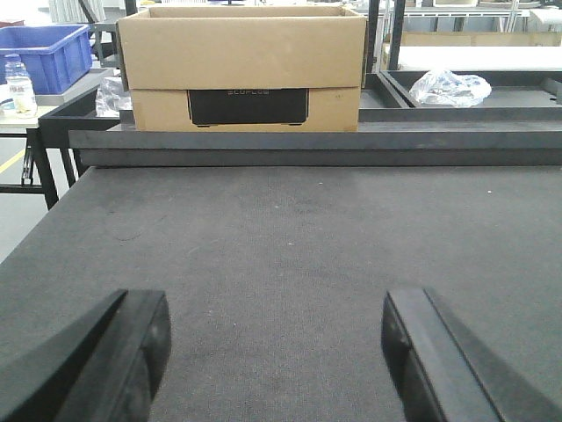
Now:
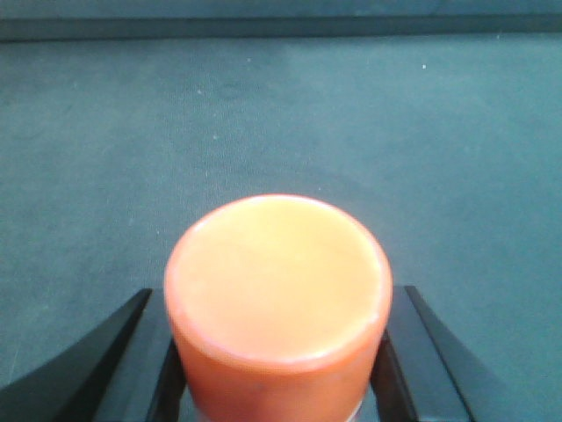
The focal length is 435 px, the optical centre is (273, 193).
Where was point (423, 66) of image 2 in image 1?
[489, 191]
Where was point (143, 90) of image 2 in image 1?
[227, 204]
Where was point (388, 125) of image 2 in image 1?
[459, 240]
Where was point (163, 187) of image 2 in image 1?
[241, 284]
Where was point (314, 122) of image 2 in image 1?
[384, 235]
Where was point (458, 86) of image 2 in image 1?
[528, 209]
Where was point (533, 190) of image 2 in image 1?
out of view
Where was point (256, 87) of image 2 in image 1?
[328, 204]
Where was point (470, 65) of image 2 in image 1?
[537, 191]
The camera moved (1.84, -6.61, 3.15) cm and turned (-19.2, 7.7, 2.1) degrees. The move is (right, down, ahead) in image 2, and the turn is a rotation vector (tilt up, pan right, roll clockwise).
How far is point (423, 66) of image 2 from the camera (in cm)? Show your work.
In image 1: (489, 191)
Lens distortion: small
With the camera's turn undone = (489, 191) rotated by (19.2, -7.7, -2.1) degrees = (428, 36)
Shift in y = 36 - 66 = -30 px
Pixels from centre = 36 - 193 = -157 px
Depth = (focal length * move down - pixels from centre * move ahead) / shift = (435 * (-6.61) - (-157) * 3.15) / (-30) = (-2875.35 - (-494.55)) / (-30) = -2380.8 / (-30) = 79.4 cm
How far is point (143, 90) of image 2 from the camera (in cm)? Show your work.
In image 1: (227, 204)
Lens distortion: small
With the camera's turn undone = (227, 204) rotated by (19.2, -7.7, -2.1) degrees = (160, 55)
Shift in y = 55 - 90 = -35 px
Pixels from centre = 55 - 193 = -138 px
Depth = (focal length * move down - pixels from centre * move ahead) / shift = (435 * (-6.61) - (-138) * 3.15) / (-35) = (-2875.35 - (-434.7)) / (-35) = -2440.65 / (-35) = 69.7 cm
